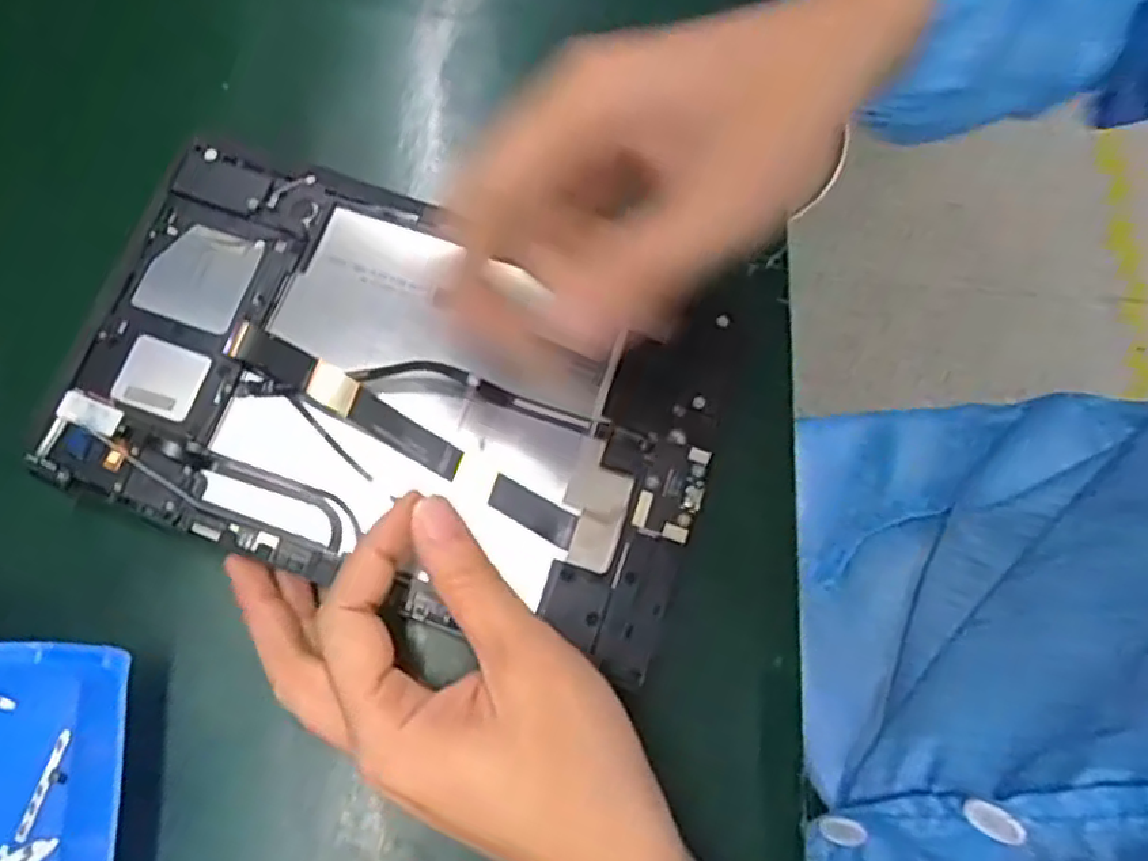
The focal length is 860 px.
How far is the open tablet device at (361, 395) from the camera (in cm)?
33.0
